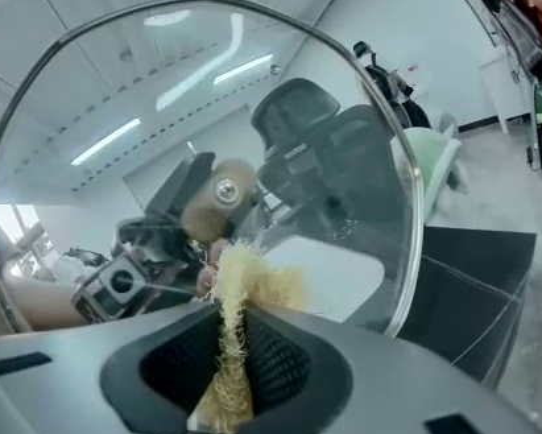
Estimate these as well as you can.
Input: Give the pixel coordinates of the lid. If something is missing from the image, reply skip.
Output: (344,133)
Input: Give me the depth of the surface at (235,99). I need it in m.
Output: 3.979 m
